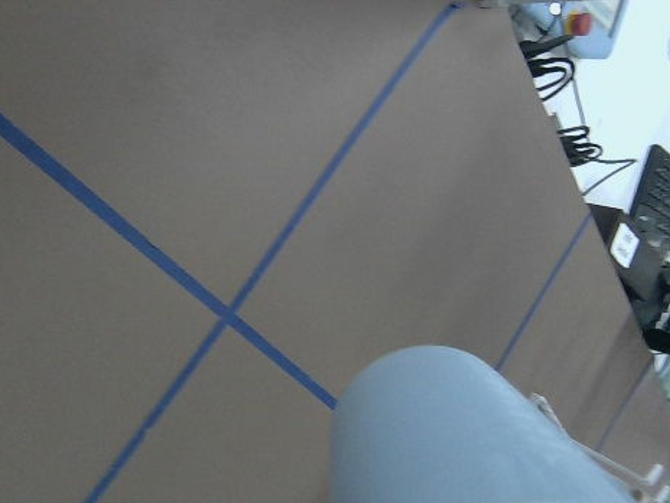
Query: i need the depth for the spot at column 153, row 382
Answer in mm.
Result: 485
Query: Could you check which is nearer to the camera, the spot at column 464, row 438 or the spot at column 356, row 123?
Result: spot at column 464, row 438
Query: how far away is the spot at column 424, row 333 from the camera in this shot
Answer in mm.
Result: 704
